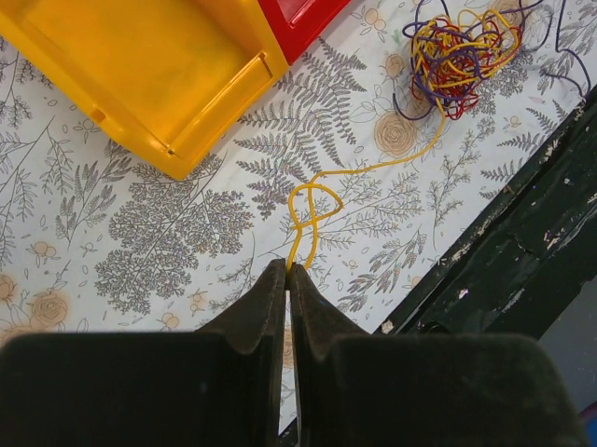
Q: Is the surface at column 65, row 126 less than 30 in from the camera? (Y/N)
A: Y
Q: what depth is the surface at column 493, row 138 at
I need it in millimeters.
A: Depth: 334 mm.
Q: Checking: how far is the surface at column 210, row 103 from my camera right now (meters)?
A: It's about 0.25 m away.
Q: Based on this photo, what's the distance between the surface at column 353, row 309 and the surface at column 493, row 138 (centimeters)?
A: Around 20 cm, point to point.
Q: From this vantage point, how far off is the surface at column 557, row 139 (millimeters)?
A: It's roughly 346 mm from the lens.
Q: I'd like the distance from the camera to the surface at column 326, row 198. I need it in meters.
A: Depth: 0.32 m.
